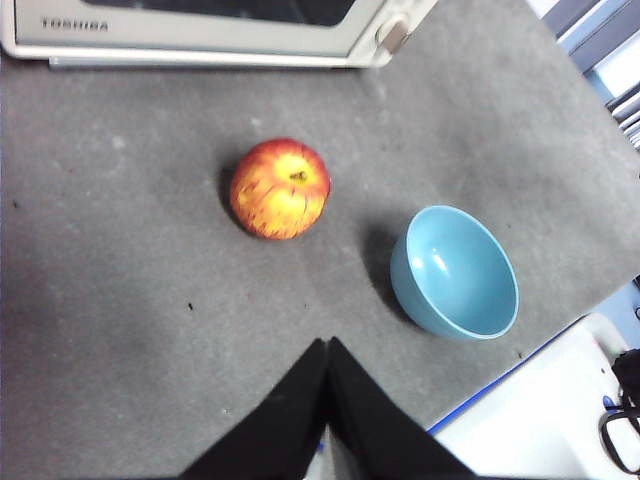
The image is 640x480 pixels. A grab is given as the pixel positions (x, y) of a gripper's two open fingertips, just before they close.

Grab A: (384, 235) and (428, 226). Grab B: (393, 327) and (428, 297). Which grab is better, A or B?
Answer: B

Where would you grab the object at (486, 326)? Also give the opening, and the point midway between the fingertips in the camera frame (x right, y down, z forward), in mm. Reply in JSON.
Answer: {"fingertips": [[380, 319], [422, 282]], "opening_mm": 62, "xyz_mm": [61, 48, 366]}

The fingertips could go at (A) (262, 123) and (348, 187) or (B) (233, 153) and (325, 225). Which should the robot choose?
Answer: B

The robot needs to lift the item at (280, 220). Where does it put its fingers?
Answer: [[229, 157], [323, 228]]

